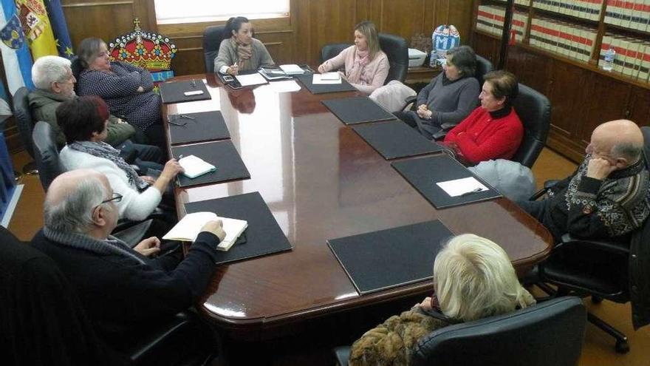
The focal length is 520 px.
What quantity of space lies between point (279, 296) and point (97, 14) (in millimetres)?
3950

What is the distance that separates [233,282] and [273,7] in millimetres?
4023

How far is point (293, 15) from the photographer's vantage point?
493 centimetres

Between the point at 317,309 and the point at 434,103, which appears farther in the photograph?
the point at 434,103

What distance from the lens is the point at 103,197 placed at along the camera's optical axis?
1.45m

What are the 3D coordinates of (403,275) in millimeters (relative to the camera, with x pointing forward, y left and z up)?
(1520, -231, -271)

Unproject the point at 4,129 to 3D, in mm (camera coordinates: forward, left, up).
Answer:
(4211, 2606, 433)

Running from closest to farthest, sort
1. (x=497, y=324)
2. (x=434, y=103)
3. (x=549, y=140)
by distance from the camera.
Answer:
(x=497, y=324) < (x=434, y=103) < (x=549, y=140)

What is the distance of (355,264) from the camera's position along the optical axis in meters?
1.58

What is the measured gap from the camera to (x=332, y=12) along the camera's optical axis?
505 centimetres

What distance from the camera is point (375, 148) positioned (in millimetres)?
2430

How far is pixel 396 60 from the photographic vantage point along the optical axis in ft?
13.0

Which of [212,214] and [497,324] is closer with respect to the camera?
[497,324]

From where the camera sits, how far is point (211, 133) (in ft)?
8.61

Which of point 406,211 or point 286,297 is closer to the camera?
point 286,297

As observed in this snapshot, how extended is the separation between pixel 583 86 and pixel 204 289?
3539 mm

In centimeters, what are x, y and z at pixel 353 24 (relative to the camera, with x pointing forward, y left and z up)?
(516, -28, 158)

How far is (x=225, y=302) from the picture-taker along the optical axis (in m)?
1.43

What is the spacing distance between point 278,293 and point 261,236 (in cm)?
30

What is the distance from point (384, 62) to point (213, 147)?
1.81m

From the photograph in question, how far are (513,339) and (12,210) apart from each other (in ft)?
11.1

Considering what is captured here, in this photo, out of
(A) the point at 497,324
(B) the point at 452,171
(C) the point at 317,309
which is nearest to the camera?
(A) the point at 497,324

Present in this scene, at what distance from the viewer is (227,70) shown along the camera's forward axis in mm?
3727
